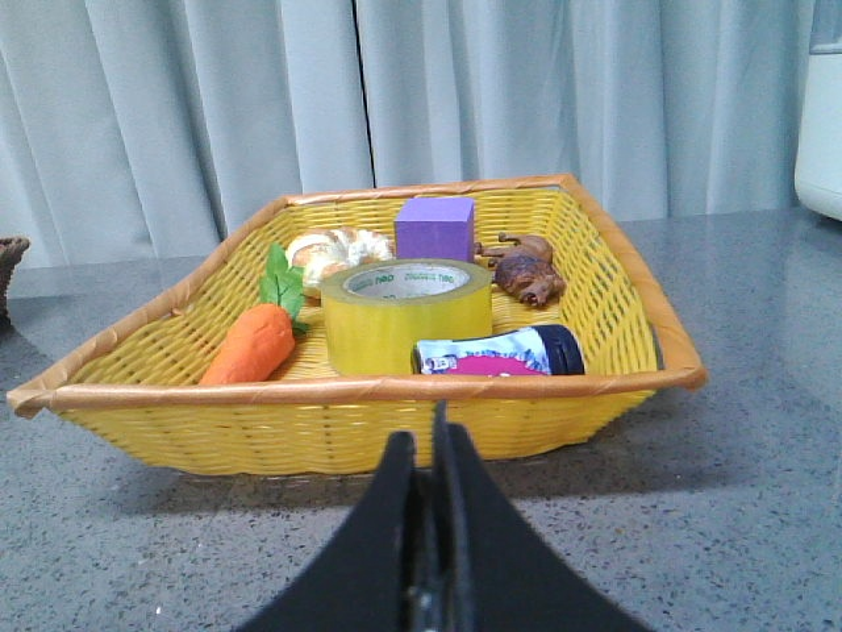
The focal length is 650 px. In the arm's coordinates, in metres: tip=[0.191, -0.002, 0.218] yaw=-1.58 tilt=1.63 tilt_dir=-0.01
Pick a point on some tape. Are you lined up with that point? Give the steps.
Tape: at (405, 315)
Where the gripper would land if lowered vertically: below the image
Error right in the image ≈ -0.019 m
Error up in the image ≈ 0.250 m
Image right, in the arm's axes = (cos(yaw), sin(yaw)) = (cos(-1.58), sin(-1.58)) = (-0.009, -1.000)
Image up, in the arm's axes = (-sin(yaw), cos(yaw)) = (1.000, -0.009)
Move = error right × image right + error up × image up = -0.019 × (-0.009, -1.000) + 0.250 × (1.000, -0.009) = (0.250, 0.017) m
Target = tip + move = (0.191, -0.002) + (0.250, 0.017) = (0.441, 0.015) m
Distance to move = √(0.250² + 0.017²) = 0.251 m
Lined up (within 0.02 m)? 0.251 ≥ 0.02, so no
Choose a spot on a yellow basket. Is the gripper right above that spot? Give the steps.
Yellow basket: at (344, 424)
Where the gripper would land if lowered vertically: below the image
Error right in the image ≈ -0.043 m
Error up in the image ≈ 0.143 m
Image right, in the arm's axes = (cos(yaw), sin(yaw)) = (cos(-1.58), sin(-1.58)) = (-0.009, -1.000)
Image up, in the arm's axes = (-sin(yaw), cos(yaw)) = (1.000, -0.009)
Move = error right × image right + error up × image up = -0.043 × (-0.009, -1.000) + 0.143 × (1.000, -0.009) = (0.143, 0.042) m
Target = tip + move = (0.191, -0.002) + (0.143, 0.042) = (0.334, 0.040) m
Distance to move = √(0.143² + 0.042²) = 0.149 m
Lined up (within 0.02 m)? 0.149 ≥ 0.02, so no
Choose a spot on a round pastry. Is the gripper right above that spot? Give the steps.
Round pastry: at (340, 249)
Where the gripper would land if lowered vertically: below the image
Error right in the image ≈ -0.079 m
Error up in the image ≈ 0.426 m
Image right, in the arm's axes = (cos(yaw), sin(yaw)) = (cos(-1.58), sin(-1.58)) = (-0.009, -1.000)
Image up, in the arm's axes = (-sin(yaw), cos(yaw)) = (1.000, -0.009)
Move = error right × image right + error up × image up = -0.079 × (-0.009, -1.000) + 0.426 × (1.000, -0.009) = (0.427, 0.075) m
Target = tip + move = (0.191, -0.002) + (0.427, 0.075) = (0.618, 0.073) m
Distance to move = √(0.427² + 0.075²) = 0.434 m
Lined up (within 0.02 m)? 0.434 ≥ 0.02, so no
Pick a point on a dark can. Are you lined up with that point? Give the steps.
Dark can: at (500, 353)
Where the gripper would land if lowered vertically: below the image
Error right in the image ≈ 0.027 m
Error up in the image ≈ 0.184 m
Image right, in the arm's axes = (cos(yaw), sin(yaw)) = (cos(-1.58), sin(-1.58)) = (-0.009, -1.000)
Image up, in the arm's axes = (-sin(yaw), cos(yaw)) = (1.000, -0.009)
Move = error right × image right + error up × image up = 0.027 × (-0.009, -1.000) + 0.184 × (1.000, -0.009) = (0.184, -0.029) m
Target = tip + move = (0.191, -0.002) + (0.184, -0.029) = (0.375, -0.031) m
Distance to move = √(0.184² + (-0.029)²) = 0.186 m
Lined up (within 0.02 m)? 0.186 ≥ 0.02, so no
